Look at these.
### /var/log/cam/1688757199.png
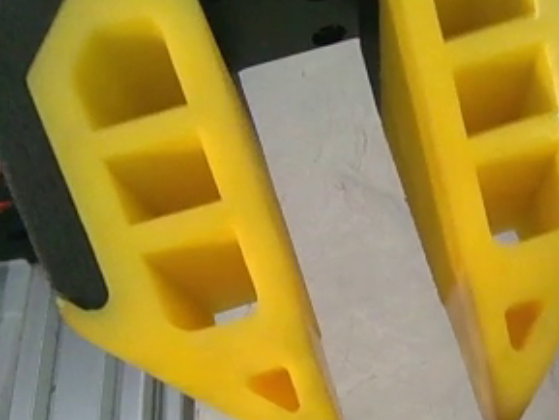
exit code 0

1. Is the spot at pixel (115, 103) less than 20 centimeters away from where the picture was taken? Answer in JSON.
{"result": true}
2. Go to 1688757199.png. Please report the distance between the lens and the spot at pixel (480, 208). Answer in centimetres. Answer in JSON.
{"result_cm": 8.6}
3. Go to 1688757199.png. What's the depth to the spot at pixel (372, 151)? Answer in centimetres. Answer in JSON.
{"result_cm": 38.3}
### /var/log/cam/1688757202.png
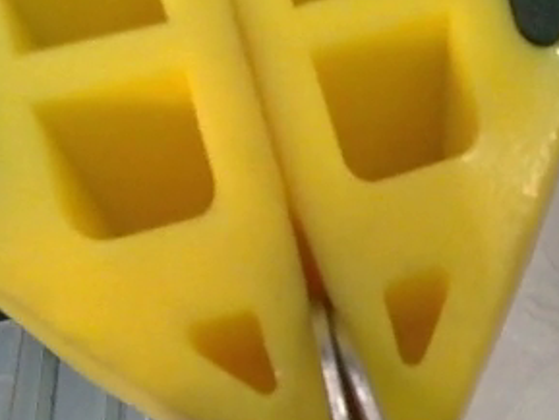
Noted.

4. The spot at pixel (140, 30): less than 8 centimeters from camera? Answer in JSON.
{"result": true}
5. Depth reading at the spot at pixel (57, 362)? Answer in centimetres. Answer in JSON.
{"result_cm": 32.9}
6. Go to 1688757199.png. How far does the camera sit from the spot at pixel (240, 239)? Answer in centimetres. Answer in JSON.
{"result_cm": 8.7}
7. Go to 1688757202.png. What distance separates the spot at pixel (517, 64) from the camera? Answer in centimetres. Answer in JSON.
{"result_cm": 5.6}
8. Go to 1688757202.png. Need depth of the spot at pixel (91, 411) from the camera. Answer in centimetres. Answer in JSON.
{"result_cm": 30.7}
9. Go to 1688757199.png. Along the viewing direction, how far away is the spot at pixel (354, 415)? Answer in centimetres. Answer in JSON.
{"result_cm": 29.8}
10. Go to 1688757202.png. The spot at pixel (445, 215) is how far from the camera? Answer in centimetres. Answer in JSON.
{"result_cm": 5.3}
